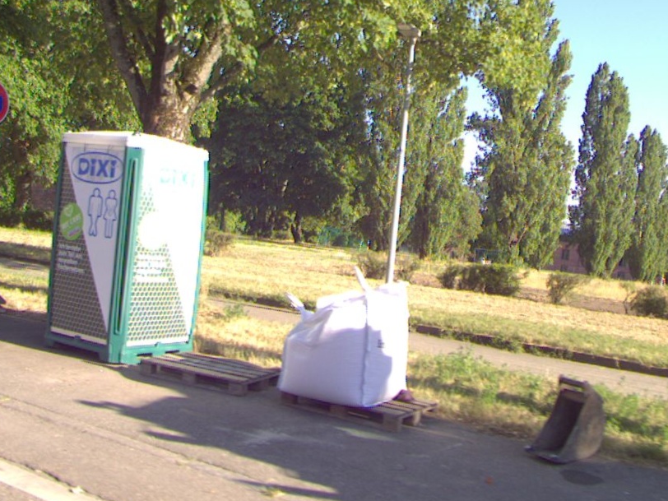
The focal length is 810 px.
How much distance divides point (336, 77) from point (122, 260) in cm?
961

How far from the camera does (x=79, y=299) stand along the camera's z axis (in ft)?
27.7

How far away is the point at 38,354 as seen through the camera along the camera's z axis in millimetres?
8411

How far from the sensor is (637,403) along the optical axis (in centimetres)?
805

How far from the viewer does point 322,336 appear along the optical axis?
22.4ft

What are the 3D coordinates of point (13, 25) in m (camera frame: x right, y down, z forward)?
(-7.04, -4.76, 17.97)

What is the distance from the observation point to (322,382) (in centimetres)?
687

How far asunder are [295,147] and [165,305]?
52579mm

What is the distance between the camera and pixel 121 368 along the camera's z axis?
818 cm

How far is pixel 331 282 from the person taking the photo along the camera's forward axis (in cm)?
1876

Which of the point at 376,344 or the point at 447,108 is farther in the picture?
the point at 447,108

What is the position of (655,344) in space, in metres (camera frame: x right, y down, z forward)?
(4.94, 1.38, 12.40)

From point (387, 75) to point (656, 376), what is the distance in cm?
745

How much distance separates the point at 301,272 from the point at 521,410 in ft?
46.9

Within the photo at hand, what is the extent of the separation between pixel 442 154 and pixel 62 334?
52990 mm

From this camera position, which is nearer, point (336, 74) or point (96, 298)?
point (96, 298)

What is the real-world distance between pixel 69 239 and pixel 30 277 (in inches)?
292

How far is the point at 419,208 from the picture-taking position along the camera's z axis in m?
61.8

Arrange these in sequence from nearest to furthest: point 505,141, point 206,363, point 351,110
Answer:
point 206,363
point 351,110
point 505,141

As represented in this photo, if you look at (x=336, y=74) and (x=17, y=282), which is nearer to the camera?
(x=17, y=282)

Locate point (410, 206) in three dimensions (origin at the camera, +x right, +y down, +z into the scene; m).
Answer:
(5.16, -2.84, 54.84)

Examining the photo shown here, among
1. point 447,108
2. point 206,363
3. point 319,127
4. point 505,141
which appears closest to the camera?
point 206,363

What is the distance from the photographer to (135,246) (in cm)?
820
